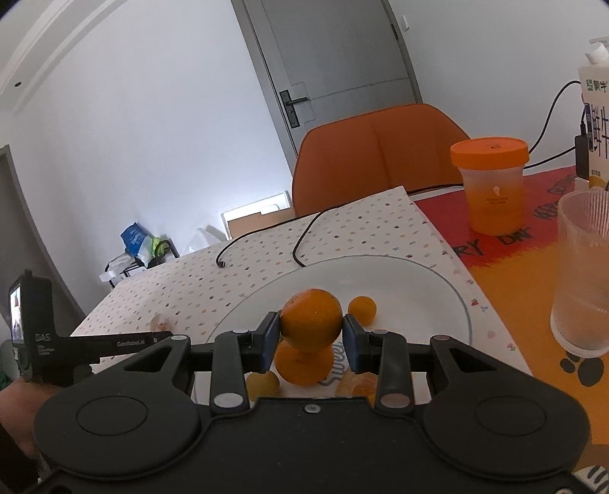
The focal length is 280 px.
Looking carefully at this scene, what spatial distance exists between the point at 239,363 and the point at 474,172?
1.008 ft

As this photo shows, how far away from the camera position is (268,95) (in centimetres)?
144.1

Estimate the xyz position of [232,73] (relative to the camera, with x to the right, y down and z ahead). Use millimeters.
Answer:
(-476, -1060, 1387)

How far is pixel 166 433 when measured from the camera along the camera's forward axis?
0.04 metres

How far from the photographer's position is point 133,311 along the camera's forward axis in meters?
0.42

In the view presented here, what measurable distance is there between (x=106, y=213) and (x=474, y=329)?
2.39 m

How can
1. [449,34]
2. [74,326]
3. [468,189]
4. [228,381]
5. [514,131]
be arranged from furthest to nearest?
[74,326], [449,34], [514,131], [468,189], [228,381]

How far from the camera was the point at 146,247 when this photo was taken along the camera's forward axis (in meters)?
1.73

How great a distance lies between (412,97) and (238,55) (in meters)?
1.05

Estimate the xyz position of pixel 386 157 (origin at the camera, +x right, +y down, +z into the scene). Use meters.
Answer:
(0.186, -0.239, 0.672)

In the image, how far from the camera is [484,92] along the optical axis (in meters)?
0.78

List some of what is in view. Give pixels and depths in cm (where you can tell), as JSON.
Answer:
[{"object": "ribbed clear glass", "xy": [582, 274]}, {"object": "orange-lidded translucent cup", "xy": [491, 186], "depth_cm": 26.6}, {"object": "orange chair", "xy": [377, 152], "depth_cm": 67.3}, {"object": "round white plate", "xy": [438, 293], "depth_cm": 19.8}, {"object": "small orange ball-shaped fruit", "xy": [362, 310], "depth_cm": 22.7}, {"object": "small yellow fruit", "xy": [263, 384]}]

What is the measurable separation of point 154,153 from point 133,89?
0.51m

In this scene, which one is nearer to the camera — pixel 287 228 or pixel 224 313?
pixel 224 313

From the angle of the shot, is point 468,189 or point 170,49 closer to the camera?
point 468,189

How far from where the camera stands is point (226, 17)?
3.962ft

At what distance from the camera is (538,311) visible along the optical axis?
0.18 m

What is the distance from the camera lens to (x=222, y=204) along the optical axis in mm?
1759
